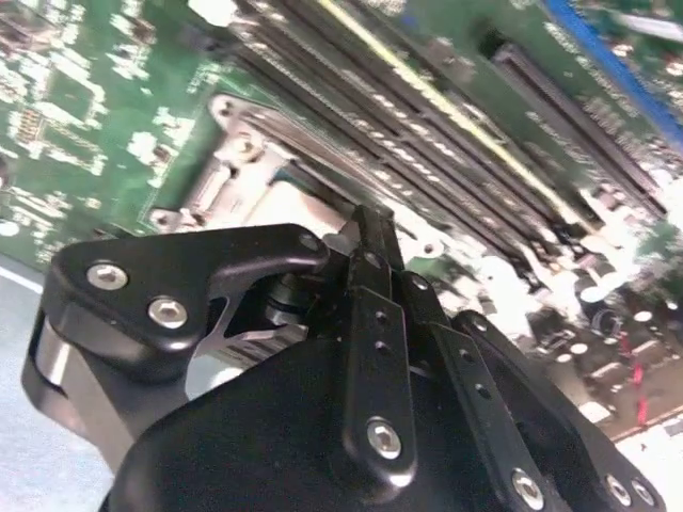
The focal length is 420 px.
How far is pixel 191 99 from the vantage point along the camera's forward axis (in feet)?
0.474

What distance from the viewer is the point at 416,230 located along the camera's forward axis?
169mm

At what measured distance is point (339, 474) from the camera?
0.061 meters

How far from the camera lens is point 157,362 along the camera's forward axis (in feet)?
0.218

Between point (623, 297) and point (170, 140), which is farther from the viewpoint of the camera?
point (623, 297)

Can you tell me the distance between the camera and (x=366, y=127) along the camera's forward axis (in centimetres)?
14.5

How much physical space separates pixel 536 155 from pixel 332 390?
12.0 cm

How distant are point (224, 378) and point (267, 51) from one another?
15.8 centimetres

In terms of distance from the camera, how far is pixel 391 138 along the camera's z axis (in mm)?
147

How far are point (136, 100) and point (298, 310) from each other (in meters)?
0.097

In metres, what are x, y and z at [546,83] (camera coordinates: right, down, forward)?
(0.063, -0.052, 0.128)

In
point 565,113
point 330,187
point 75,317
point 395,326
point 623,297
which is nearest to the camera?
point 75,317

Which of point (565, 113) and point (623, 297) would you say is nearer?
point (565, 113)

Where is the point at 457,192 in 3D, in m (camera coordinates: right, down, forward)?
(0.044, -0.023, 0.158)

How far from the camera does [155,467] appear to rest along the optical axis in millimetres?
53

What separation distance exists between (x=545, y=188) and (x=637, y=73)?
1.84 inches

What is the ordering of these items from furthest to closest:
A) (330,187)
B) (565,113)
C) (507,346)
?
(330,187) > (565,113) > (507,346)

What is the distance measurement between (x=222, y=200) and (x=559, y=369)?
0.580 feet

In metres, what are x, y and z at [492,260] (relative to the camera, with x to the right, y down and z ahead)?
(0.064, 0.003, 0.177)

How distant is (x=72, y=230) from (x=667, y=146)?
0.233m

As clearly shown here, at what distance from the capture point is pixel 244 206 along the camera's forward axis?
0.160 meters

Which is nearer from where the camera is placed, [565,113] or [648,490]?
[648,490]

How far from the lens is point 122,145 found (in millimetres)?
155
